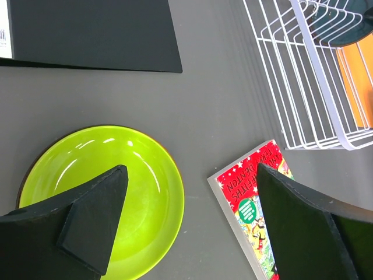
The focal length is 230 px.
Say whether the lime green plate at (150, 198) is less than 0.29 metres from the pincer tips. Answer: yes
